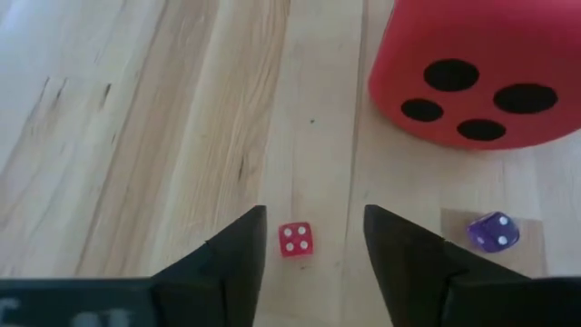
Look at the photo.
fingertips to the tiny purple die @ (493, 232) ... Right: 2.9 inches / down: 0.5 inches / forward: 0.4 inches.
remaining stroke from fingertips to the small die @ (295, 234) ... 0.4 inches.
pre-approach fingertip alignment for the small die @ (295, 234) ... Left: 0.3 inches / down: 0.5 inches.
